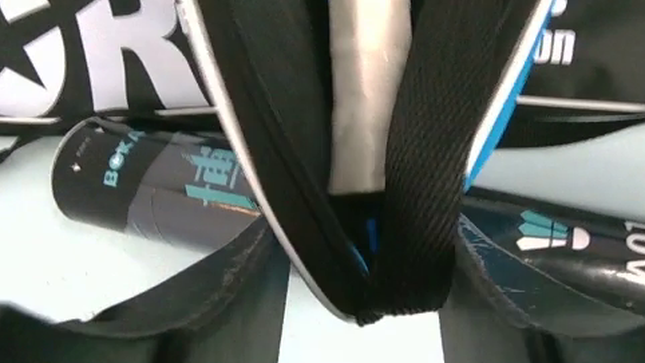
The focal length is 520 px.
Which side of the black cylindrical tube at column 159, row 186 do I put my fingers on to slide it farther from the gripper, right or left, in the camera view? right
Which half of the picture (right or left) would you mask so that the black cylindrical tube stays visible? right
